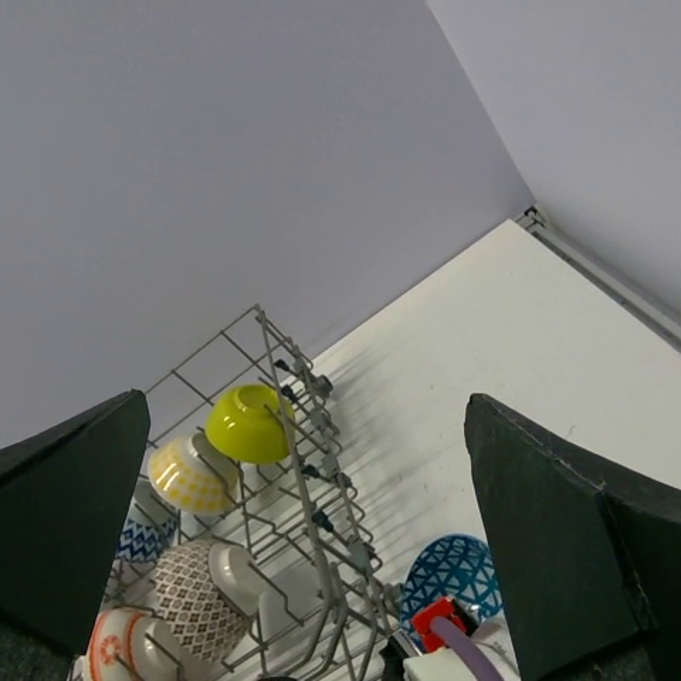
The approach-axis offset between the TCP and the dark-blue patterned bowl at column 453, row 575 is 5.1 cm.
To line up with the dark-blue patterned bowl at column 453, row 575, the gripper must shift right.
